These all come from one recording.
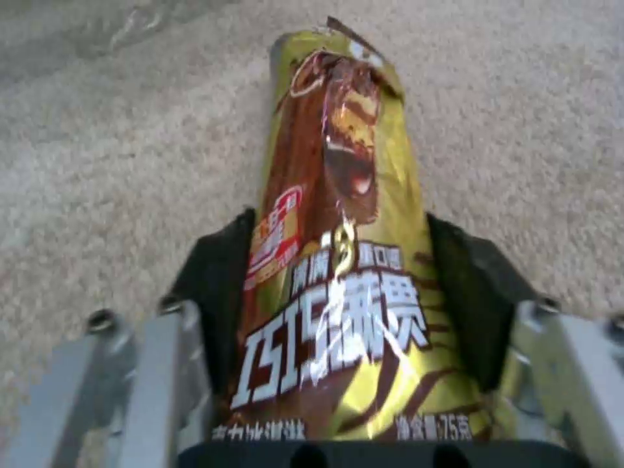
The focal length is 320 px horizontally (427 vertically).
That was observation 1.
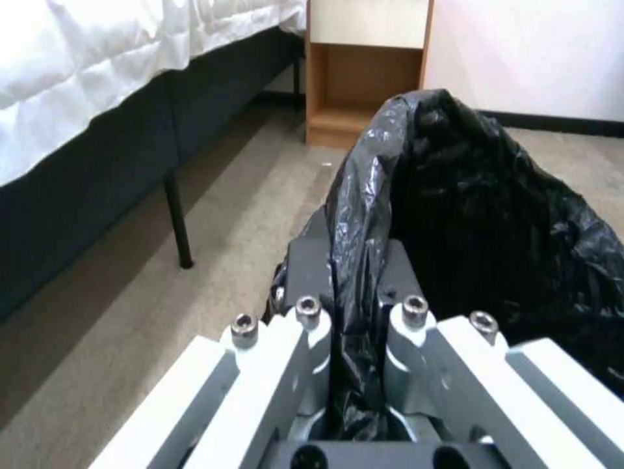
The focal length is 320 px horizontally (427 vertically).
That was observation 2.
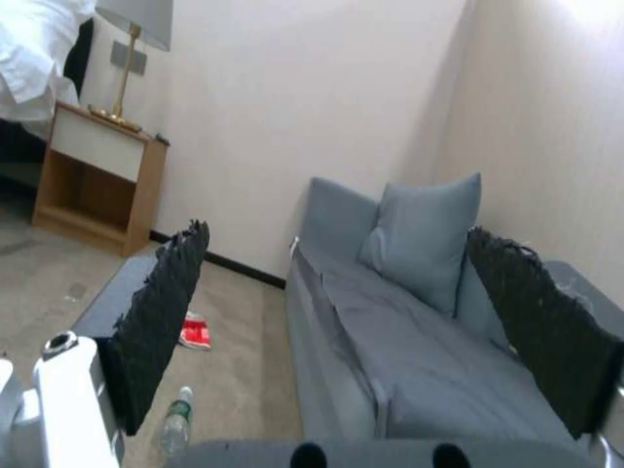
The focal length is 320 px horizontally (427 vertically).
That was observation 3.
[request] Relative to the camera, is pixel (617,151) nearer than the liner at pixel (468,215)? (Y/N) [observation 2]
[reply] N.
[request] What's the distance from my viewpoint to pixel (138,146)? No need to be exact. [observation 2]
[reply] 50 cm.
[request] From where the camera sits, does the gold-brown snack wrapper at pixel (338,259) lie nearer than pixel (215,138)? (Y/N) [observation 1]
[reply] Y.
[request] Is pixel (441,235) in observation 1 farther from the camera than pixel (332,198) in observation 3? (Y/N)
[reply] N.
